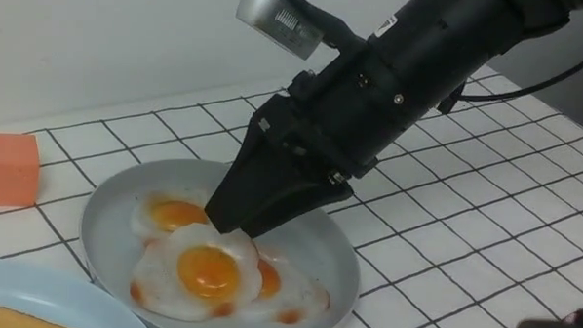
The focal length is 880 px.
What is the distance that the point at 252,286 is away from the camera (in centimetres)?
55.3

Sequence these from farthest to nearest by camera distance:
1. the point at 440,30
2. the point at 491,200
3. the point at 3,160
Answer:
the point at 491,200 > the point at 3,160 > the point at 440,30

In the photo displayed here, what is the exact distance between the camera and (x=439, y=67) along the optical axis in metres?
0.489

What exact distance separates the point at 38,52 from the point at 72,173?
3.65 inches

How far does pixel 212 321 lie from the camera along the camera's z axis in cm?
52.8

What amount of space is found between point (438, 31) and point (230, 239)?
0.187 m

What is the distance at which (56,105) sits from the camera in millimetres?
669

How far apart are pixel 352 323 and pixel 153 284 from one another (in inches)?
5.23

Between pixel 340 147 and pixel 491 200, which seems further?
pixel 491 200

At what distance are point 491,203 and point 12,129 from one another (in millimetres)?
395

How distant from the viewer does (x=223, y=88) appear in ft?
2.557

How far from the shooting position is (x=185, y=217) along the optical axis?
59.6 cm

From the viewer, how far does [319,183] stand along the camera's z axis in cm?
51.7

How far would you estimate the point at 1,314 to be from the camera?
18.21 inches

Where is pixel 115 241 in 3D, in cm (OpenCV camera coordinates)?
(-11.4, 5.1, 56.6)

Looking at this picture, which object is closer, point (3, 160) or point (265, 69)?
point (3, 160)

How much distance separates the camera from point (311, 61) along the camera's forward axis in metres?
0.833

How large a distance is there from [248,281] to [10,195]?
165 millimetres

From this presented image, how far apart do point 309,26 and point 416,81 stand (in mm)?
83

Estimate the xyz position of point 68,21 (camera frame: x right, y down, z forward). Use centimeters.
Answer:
(-16.3, -10.4, 63.5)

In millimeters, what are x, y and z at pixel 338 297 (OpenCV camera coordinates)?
(31, 87, 576)

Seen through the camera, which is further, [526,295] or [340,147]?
[526,295]

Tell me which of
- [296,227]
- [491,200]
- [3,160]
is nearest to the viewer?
[3,160]
